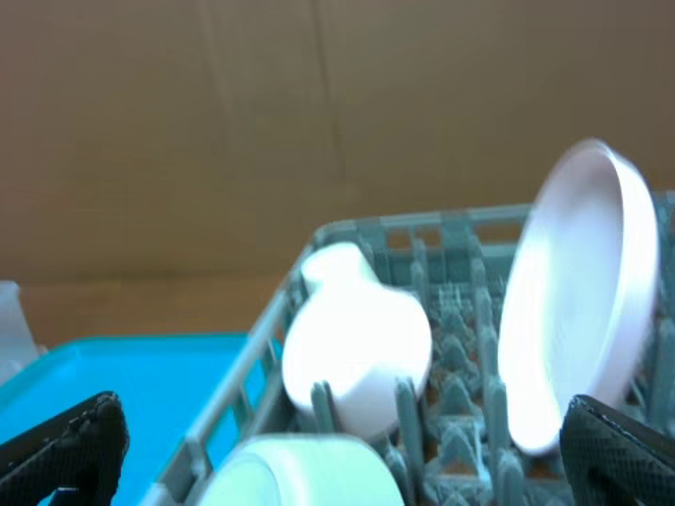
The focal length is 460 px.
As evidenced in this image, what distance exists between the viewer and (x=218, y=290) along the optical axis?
0.663 meters

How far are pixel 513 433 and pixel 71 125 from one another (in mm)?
710

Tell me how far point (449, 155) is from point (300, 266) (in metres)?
0.258

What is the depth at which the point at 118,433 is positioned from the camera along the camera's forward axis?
0.308 feet

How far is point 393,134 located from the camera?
1.865ft

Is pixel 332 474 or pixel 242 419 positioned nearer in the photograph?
pixel 332 474

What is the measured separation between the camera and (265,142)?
2.012 ft

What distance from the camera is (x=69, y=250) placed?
0.783 m

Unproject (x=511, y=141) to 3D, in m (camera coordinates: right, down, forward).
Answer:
(0.207, -0.133, 0.539)

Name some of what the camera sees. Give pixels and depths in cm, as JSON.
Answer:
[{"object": "teal serving tray", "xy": [137, 380], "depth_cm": 47.7}, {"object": "pink plate", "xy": [577, 294], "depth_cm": 28.1}]

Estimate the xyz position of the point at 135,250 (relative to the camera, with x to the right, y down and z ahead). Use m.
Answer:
(-0.328, -0.004, 0.745)

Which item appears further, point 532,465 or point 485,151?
point 485,151

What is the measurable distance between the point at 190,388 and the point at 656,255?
402mm

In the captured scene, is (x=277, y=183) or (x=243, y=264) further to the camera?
(x=243, y=264)

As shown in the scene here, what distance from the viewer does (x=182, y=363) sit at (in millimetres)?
490

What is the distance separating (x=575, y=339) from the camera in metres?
0.269

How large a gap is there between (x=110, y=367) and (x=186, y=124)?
0.331m

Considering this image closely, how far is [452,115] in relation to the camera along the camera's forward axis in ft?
1.783
